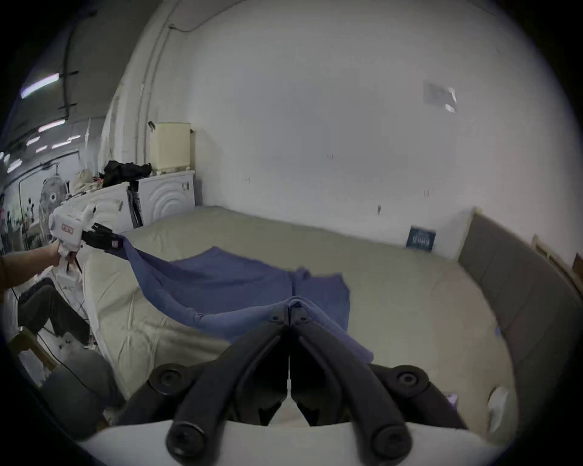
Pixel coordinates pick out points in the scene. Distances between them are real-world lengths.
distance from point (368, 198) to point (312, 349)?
40.2 inches.
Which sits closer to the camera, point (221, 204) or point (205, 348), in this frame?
Point (205, 348).
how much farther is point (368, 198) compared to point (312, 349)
34.7 inches.
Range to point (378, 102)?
28.4 inches.
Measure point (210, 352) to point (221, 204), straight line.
55.7 inches.
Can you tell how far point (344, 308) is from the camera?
17.0 inches.
